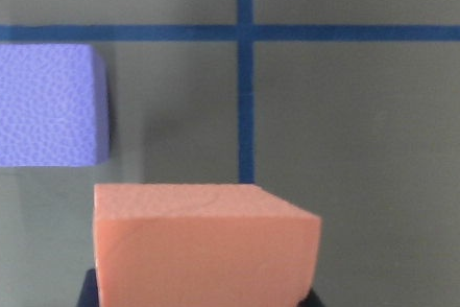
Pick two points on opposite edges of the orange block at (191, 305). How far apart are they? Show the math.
Physical span ≈ 5.2 cm
Endpoints: (100, 305), (296, 305)
Span in pixels = 296 − 100 = 196 px
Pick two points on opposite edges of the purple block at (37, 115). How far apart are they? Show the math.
Physical span ≈ 5.8 cm
Endpoints: (37, 44), (37, 165)
Span in pixels = 165 − 44 = 121 px
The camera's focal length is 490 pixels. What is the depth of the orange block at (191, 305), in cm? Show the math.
Depth = focal length × physical span ÷ span in pixels = 490 × 5.2 ÷ 196 = 13.0 cm
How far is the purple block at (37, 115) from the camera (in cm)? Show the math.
Depth = focal length × physical span ÷ span in pixels = 490 × 5.8 ÷ 121 = 23.5 cm
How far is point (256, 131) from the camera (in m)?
0.302
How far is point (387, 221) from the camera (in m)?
0.307
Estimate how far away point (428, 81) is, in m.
0.301
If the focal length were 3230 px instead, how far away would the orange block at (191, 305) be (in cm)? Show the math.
Depth = focal length × physical span ÷ span in pixels = 3230 × 5.2 ÷ 196 = 85.7 cm
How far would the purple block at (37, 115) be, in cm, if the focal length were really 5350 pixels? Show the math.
Depth = focal length × physical span ÷ span in pixels = 5350 × 5.8 ÷ 121 = 256.4 cm
